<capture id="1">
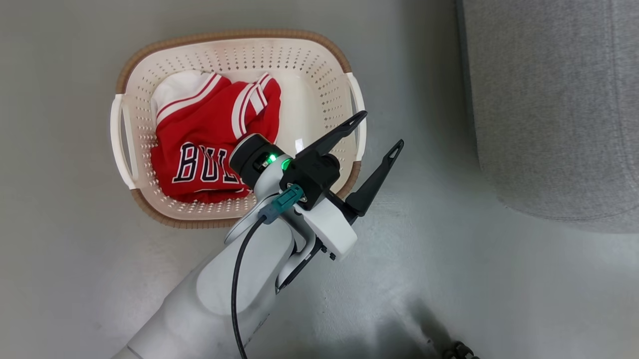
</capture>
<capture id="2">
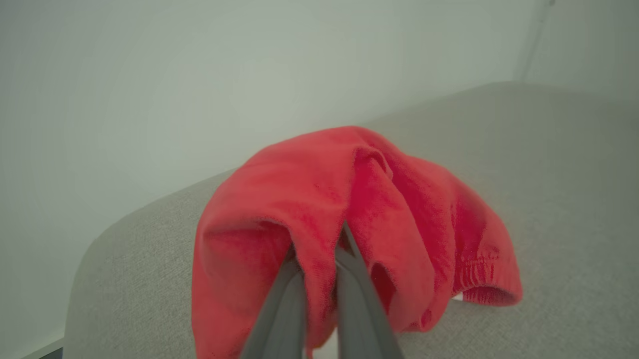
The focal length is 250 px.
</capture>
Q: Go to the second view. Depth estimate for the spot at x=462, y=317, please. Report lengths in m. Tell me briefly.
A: Roughly 0.137 metres.
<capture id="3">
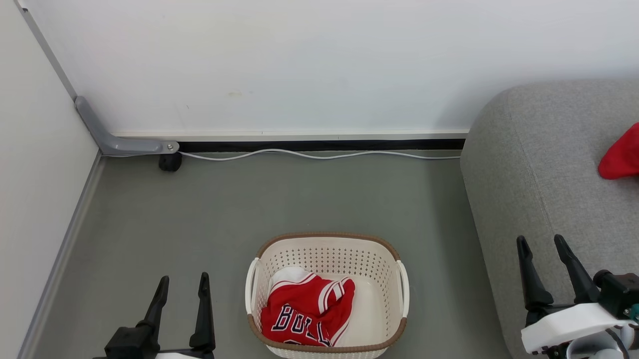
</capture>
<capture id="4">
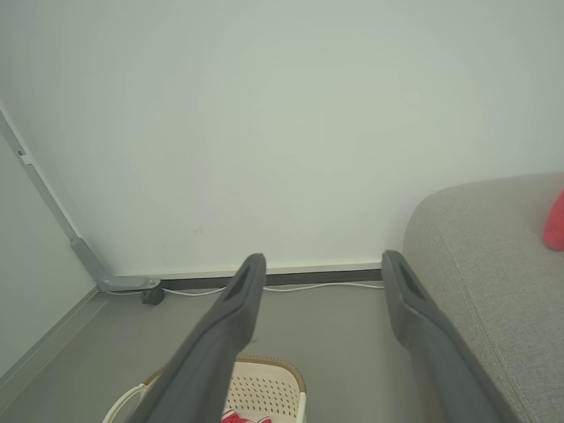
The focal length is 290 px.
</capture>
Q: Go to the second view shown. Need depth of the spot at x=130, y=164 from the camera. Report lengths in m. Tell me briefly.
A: Roughly 0.404 metres from the viewpoint.
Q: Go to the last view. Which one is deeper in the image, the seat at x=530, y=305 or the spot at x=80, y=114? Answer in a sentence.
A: The spot at x=80, y=114, it's more distant.
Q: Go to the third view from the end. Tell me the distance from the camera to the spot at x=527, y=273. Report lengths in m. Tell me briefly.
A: 0.151 metres, roughly.
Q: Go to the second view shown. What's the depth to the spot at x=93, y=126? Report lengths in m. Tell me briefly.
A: Roughly 0.349 metres.
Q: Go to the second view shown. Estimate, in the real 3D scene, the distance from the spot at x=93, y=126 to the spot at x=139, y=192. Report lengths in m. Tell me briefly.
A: Somewhere around 0.128 metres.
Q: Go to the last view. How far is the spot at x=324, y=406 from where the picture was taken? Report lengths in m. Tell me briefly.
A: Somewhere near 0.530 metres.
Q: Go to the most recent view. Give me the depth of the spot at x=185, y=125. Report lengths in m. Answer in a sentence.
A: It's roughly 0.729 metres from the lens.
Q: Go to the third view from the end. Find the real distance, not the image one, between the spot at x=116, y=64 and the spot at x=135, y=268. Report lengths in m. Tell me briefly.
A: Around 0.298 metres.
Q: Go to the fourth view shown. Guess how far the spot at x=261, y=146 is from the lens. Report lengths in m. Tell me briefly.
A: Approximately 0.713 metres.
